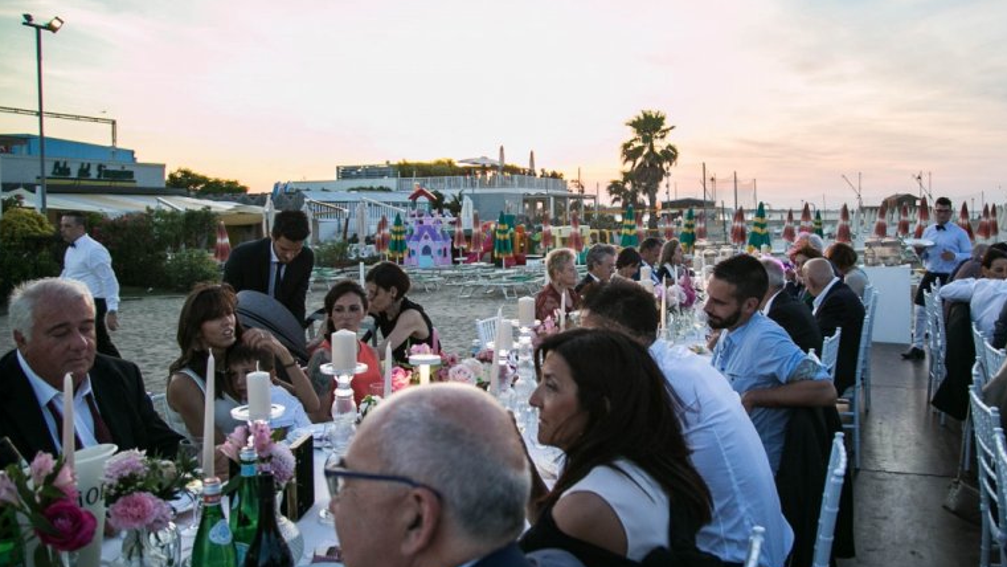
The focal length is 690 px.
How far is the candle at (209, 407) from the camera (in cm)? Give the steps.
Edge pixels: (208, 352), (208, 478)
Actual span ≈ 31.9 cm
Apparent span = 478 - 352 = 126 px
Depth = focal length × actual span / apparent span = 690 × 31.9 / 126 = 174.7 cm
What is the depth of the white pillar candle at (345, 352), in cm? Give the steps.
Edge pixels: (344, 328), (343, 373)
Actual span ≈ 17.2 cm
Apparent span = √((344 - 343)² + (373 - 328)²) = 45 px
Depth = focal length × actual span / apparent span = 690 × 17.2 / 45 = 263.7 cm
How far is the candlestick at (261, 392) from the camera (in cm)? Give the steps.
Edge pixels: (259, 370), (259, 421)
Actual span ≈ 14.8 cm
Apparent span = 421 - 370 = 51 px
Depth = focal length × actual span / apparent span = 690 × 14.8 / 51 = 200.2 cm
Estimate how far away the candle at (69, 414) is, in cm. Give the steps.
Edge pixels: (69, 372), (69, 467)
Actual span ≈ 21.6 cm
Apparent span = 467 - 372 = 95 px
Depth = focal length × actual span / apparent span = 690 × 21.6 / 95 = 156.9 cm
